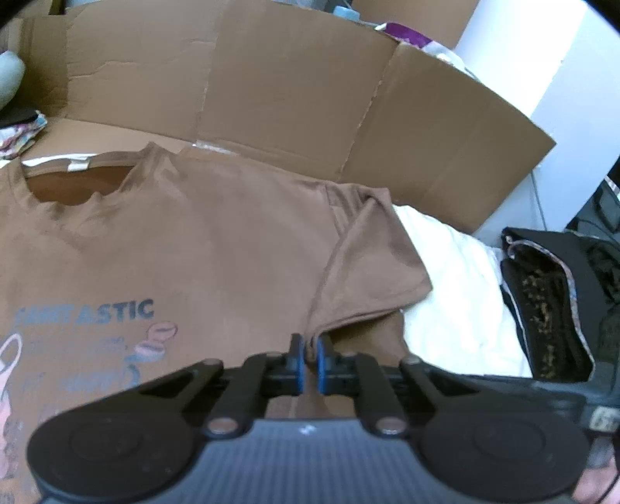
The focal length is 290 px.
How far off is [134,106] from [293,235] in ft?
0.988

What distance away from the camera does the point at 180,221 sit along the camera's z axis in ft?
0.736

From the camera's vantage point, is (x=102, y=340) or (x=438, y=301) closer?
(x=102, y=340)

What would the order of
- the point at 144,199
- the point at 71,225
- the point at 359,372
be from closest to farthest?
the point at 359,372 < the point at 71,225 < the point at 144,199

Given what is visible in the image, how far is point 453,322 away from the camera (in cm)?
26.4

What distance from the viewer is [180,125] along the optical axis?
0.316 m

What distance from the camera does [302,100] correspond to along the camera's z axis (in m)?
0.278

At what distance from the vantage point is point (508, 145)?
265 mm

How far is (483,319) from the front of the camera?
0.278 meters

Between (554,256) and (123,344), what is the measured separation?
404mm

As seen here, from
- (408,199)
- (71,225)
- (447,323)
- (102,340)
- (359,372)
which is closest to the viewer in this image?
(359,372)

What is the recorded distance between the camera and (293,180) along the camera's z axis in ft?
1.019

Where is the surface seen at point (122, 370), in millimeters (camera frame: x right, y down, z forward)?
(-116, 61, 141)

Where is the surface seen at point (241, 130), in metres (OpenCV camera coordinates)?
(-0.084, -0.172, 0.315)

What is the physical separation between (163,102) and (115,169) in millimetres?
131

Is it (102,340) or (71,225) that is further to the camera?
(71,225)

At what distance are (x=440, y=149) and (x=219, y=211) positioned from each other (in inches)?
10.65

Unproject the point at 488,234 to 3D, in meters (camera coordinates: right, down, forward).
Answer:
(0.285, -0.058, 0.394)

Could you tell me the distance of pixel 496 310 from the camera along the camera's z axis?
0.960ft

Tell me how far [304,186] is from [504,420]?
0.966ft

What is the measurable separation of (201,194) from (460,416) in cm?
26.2

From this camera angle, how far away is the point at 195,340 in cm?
17.5
